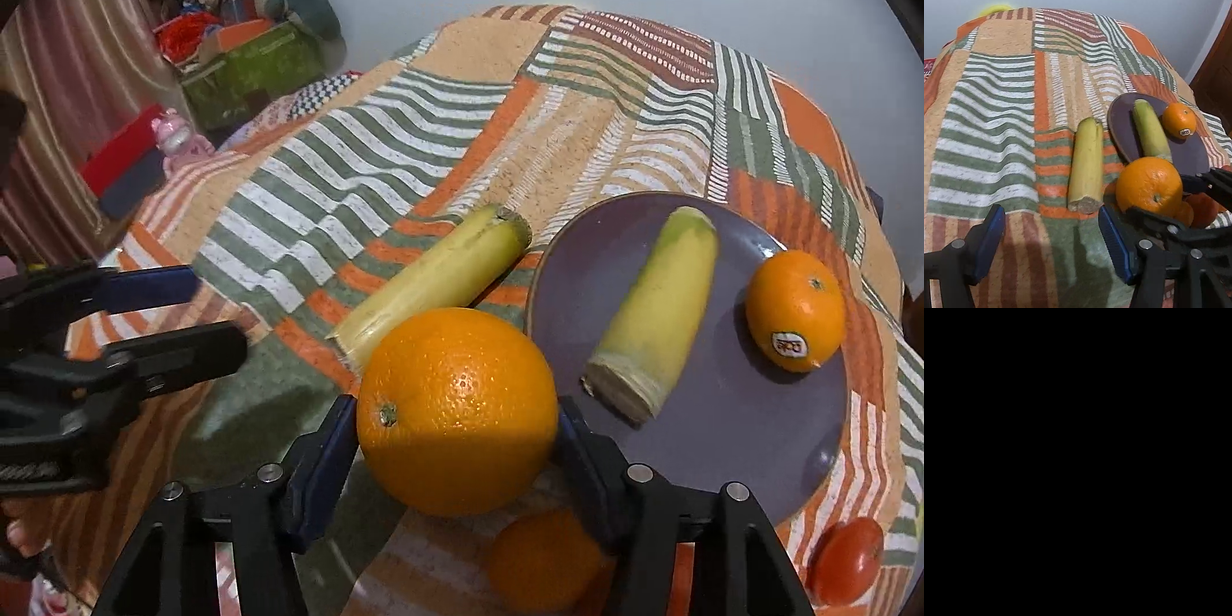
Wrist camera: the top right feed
Tell me the distance between the camera and the striped patchwork cloth at 992,117.
I'd say 22 cm.
Tell me the distance between the camera and point 1135,95.
I'd say 31 cm.
Tell me the distance between the camera and point 1024,40.
I'd say 31 cm.
Tell me the distance between the camera and point 1124,182.
I'd say 17 cm.
Tell me the distance between the camera and point 964,105.
I'd say 18 cm.
Tell me the distance between the camera and point 927,262.
I'd say 5 cm.
